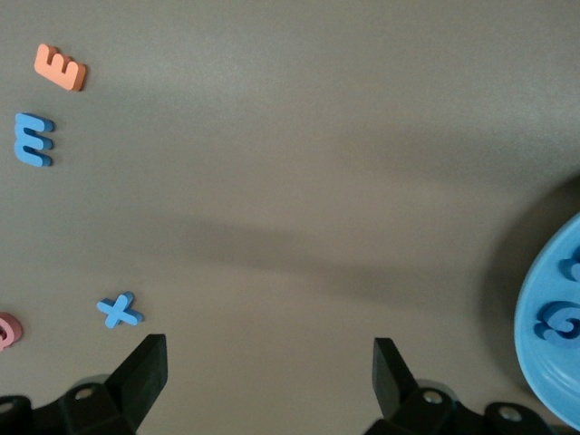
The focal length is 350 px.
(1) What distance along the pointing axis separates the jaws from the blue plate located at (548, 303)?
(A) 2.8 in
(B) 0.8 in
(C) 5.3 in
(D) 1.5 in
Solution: A
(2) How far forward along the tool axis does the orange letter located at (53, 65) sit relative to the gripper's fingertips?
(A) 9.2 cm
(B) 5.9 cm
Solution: A
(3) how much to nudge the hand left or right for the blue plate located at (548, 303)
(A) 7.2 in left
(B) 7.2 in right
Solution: B
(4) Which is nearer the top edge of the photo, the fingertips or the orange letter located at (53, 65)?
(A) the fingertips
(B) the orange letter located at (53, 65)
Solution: B
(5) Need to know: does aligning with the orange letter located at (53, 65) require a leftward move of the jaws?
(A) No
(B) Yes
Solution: B
